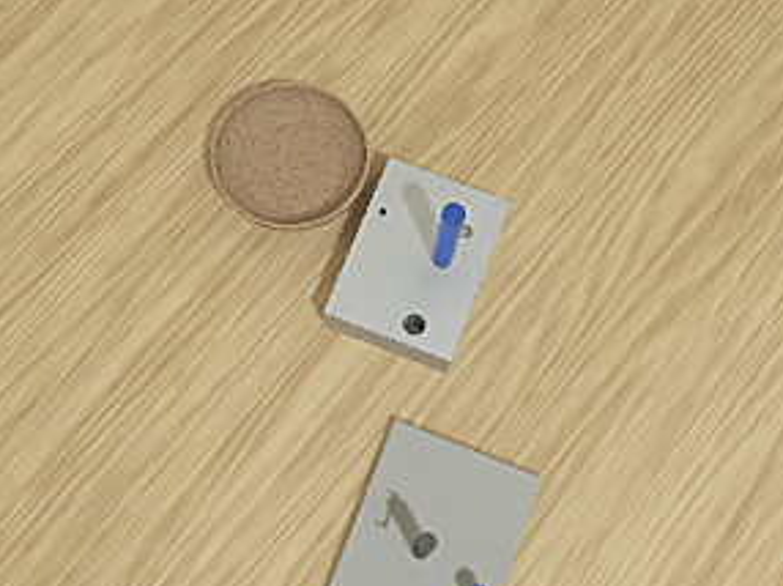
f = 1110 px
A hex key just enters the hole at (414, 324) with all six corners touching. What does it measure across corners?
roughly 0.5 in

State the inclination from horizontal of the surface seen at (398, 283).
roughly 0 degrees

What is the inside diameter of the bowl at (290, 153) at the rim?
roughly 3.5 in

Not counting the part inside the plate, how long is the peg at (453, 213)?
roughly 2.7 in

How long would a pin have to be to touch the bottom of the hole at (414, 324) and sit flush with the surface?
roughly 1.0 in

